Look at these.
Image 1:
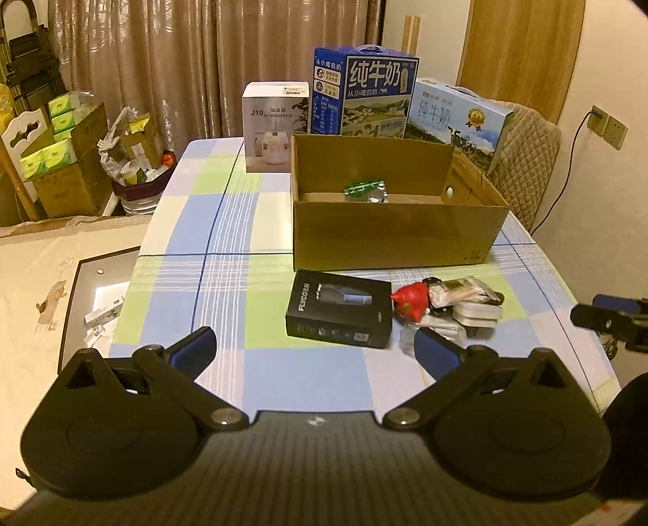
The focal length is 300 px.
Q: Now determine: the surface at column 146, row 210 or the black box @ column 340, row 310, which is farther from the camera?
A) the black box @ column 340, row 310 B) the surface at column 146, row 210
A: B) the surface at column 146, row 210
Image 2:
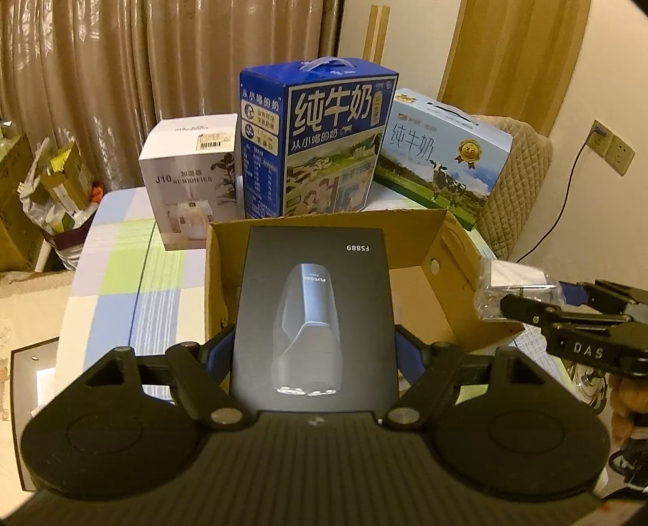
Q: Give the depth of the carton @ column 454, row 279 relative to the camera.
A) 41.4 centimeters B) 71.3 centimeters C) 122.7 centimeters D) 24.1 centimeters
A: A) 41.4 centimeters
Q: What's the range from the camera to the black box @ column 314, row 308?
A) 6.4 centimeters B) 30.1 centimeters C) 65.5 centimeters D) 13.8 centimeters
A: D) 13.8 centimeters
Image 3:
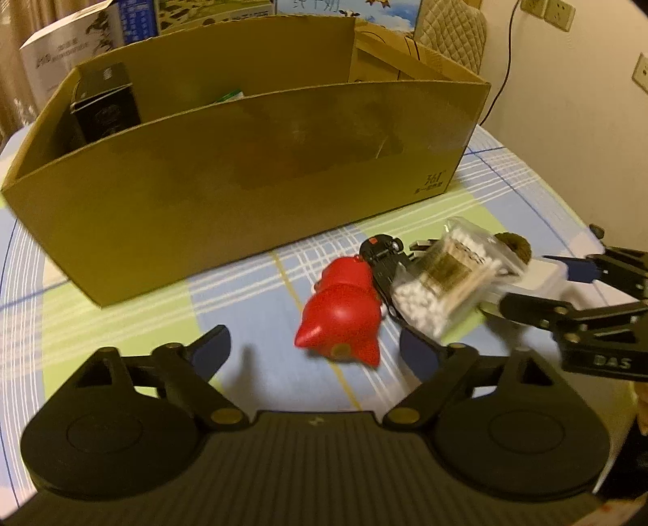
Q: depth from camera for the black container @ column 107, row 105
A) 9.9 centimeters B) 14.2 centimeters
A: B) 14.2 centimeters
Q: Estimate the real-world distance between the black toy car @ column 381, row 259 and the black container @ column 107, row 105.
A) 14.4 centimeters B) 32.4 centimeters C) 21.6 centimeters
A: C) 21.6 centimeters
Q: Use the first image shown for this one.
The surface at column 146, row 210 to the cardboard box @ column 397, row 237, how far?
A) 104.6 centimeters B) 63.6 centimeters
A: A) 104.6 centimeters
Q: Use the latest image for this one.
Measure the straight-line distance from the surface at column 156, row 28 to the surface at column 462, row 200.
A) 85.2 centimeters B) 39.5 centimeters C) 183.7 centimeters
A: B) 39.5 centimeters
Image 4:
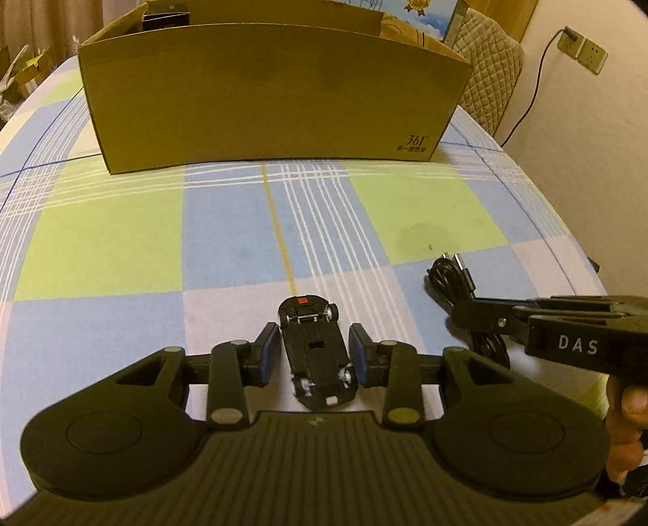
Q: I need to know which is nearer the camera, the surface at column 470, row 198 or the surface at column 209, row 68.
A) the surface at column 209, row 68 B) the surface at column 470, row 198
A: A) the surface at column 209, row 68
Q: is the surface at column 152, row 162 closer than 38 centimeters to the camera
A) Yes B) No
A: A) Yes
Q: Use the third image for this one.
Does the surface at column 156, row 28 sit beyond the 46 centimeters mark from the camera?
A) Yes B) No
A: B) No
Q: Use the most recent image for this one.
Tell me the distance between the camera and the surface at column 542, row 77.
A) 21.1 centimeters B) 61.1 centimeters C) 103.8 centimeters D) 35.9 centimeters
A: B) 61.1 centimeters
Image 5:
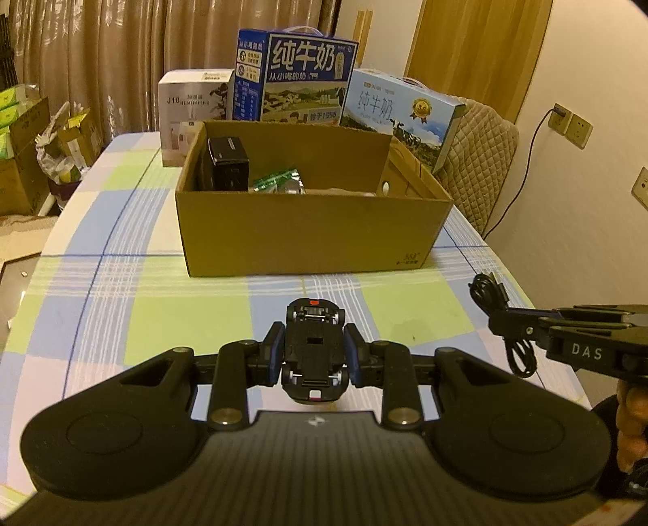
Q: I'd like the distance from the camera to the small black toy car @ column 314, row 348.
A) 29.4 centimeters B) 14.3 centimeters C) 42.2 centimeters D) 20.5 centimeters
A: B) 14.3 centimeters
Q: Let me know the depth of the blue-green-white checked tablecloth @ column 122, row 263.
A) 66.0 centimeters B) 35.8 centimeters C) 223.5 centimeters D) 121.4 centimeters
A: B) 35.8 centimeters
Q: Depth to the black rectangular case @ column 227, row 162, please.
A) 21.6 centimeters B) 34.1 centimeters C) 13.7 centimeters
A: B) 34.1 centimeters
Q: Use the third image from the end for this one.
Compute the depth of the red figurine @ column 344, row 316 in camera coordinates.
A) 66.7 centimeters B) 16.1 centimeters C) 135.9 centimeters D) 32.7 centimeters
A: B) 16.1 centimeters
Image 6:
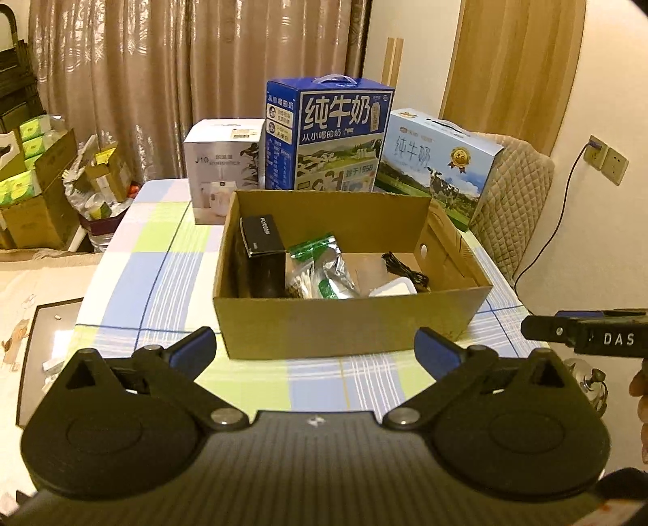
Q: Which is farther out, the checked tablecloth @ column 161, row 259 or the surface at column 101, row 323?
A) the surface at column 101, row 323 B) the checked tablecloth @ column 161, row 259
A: B) the checked tablecloth @ column 161, row 259
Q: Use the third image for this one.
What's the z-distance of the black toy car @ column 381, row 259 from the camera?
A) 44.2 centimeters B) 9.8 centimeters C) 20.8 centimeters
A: C) 20.8 centimeters
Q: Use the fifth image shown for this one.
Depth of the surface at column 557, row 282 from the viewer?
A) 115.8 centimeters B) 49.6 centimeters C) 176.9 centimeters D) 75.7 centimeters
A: D) 75.7 centimeters
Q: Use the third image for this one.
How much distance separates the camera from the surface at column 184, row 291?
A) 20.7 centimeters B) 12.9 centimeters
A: A) 20.7 centimeters
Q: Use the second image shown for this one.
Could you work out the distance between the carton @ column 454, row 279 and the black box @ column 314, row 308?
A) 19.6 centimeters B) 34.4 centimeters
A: B) 34.4 centimeters
